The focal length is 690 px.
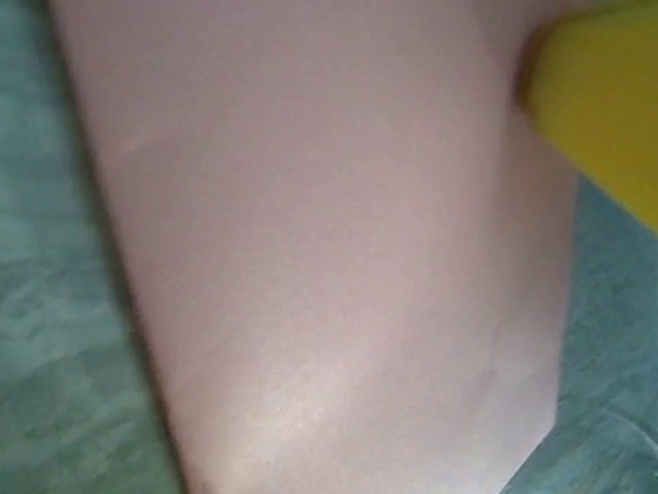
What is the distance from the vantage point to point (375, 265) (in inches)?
3.84

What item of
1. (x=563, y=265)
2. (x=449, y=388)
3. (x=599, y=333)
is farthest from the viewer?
(x=599, y=333)

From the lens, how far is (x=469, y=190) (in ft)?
0.363

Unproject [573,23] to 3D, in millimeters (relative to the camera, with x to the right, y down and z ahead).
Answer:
(35, -32, 104)

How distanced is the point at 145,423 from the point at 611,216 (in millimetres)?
123

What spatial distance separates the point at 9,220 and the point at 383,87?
0.164 ft

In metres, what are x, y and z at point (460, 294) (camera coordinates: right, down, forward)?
(0.022, 0.008, 0.118)

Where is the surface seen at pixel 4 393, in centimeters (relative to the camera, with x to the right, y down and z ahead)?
(-3.0, 1.3, 6.0)

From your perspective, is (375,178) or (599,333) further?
(599,333)

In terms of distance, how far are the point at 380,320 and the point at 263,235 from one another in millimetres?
30

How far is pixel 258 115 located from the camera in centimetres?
7.4

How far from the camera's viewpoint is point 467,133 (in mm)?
106

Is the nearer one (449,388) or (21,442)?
(21,442)

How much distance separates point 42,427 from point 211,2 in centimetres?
4.4

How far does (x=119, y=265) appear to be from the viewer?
6.6 centimetres

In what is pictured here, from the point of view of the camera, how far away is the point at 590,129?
0.336 feet

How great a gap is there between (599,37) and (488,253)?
1.49 inches

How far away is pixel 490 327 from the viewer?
0.425 ft

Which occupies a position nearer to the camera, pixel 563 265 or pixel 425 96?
pixel 425 96

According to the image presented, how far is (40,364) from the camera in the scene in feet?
0.203

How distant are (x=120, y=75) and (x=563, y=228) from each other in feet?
0.341

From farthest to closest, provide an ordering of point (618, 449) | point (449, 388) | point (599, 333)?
point (618, 449) → point (599, 333) → point (449, 388)

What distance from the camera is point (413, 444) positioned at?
0.120 metres
